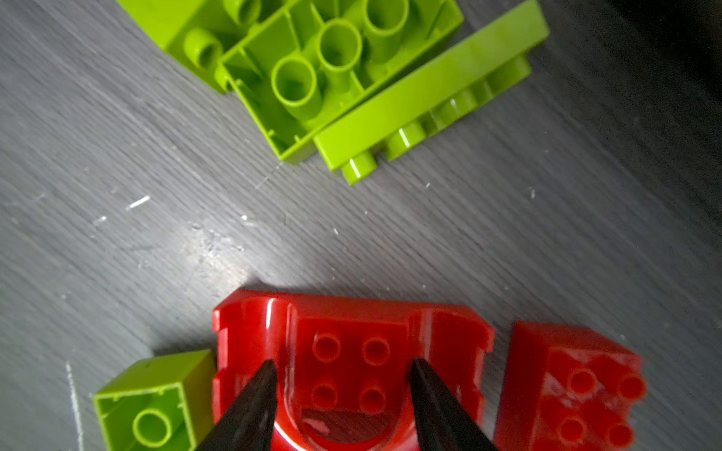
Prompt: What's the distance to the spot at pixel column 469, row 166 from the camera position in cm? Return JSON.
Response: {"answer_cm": 9.4}

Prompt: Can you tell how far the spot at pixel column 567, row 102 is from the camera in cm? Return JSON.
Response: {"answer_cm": 9.1}

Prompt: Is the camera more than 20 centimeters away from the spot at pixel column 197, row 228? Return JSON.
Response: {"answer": false}

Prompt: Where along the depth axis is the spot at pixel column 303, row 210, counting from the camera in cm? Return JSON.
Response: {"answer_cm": 9.8}

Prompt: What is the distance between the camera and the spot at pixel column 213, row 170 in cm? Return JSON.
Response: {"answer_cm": 9.7}

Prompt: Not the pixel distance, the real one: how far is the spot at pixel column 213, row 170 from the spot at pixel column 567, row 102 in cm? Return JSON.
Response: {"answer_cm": 13.3}

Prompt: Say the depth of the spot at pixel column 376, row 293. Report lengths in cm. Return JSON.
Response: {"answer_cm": 10.1}

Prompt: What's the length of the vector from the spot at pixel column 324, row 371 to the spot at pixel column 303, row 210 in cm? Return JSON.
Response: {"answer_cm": 5.3}

